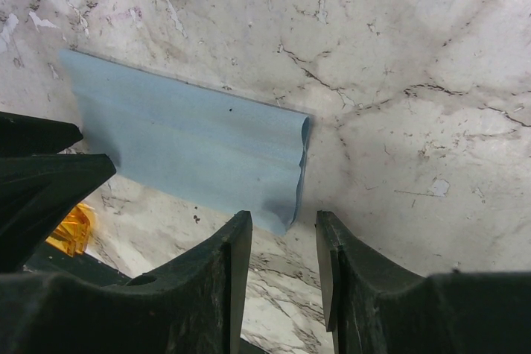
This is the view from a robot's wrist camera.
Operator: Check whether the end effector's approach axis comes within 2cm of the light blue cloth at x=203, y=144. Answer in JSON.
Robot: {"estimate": false}
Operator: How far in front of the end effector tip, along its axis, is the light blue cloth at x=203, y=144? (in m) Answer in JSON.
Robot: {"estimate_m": 0.034}
